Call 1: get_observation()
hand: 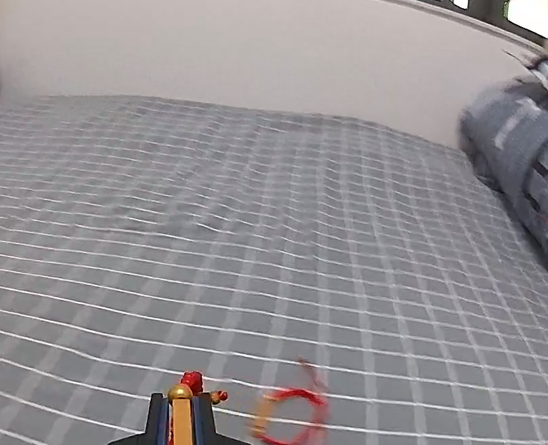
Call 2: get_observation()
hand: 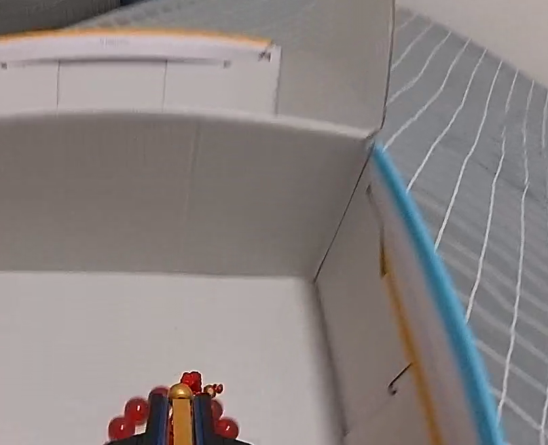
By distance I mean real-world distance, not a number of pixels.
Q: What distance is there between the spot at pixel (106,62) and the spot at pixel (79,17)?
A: 51.6 cm
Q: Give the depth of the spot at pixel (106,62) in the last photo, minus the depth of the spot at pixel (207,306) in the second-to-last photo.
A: -6.9 cm
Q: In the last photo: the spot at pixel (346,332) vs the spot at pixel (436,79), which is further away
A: the spot at pixel (436,79)
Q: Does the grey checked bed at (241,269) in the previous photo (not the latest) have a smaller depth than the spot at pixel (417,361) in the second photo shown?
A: no
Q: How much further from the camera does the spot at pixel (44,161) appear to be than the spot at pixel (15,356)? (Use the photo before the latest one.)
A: 47.3 cm
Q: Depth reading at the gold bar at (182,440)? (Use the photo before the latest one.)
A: 8.9 cm
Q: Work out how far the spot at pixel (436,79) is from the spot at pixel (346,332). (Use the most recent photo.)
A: 73.3 cm
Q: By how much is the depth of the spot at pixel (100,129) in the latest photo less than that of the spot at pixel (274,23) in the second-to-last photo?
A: 85.2 cm
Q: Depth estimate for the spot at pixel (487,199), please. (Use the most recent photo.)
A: 49.1 cm
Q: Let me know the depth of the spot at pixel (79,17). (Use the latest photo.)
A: 75.3 cm
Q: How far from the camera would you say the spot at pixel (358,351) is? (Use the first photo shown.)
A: 42.3 cm
